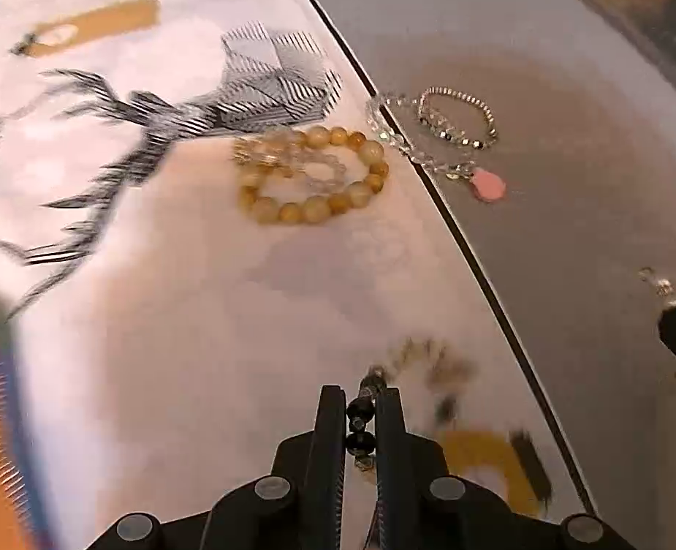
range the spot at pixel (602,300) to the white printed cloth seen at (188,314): 204 millimetres
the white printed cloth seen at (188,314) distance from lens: 179 millimetres
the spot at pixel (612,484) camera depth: 160 millimetres
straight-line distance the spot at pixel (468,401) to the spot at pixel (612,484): 84 millimetres
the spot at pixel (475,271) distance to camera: 207 millimetres
